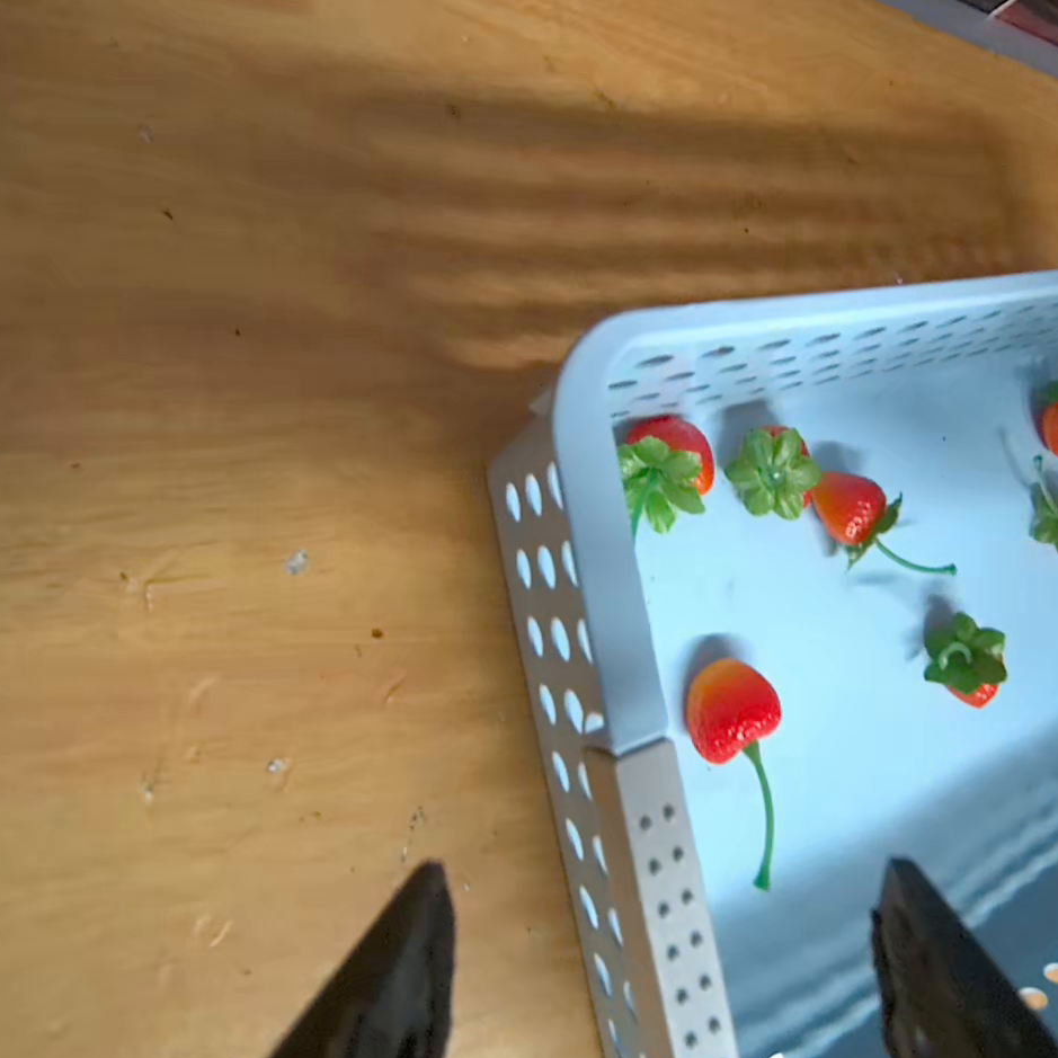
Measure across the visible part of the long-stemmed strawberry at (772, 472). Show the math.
Actual span ≈ 3.0 cm
Opposite edges: (750, 434), (799, 516)
Span in the image = √((799 − 750)² + (516 − 434)²) = 96 px
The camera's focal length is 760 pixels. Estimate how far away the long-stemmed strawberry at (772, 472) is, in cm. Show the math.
Depth = focal length × actual span ÷ span in the image = 760 × 3.0 ÷ 96 = 23.8 cm
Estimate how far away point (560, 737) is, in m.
0.18
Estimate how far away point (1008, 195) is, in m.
0.34
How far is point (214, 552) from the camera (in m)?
0.17
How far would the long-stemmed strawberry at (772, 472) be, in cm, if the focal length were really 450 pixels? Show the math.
Depth = focal length × actual span ÷ span in the image = 450 × 3.0 ÷ 96 = 14.1 cm
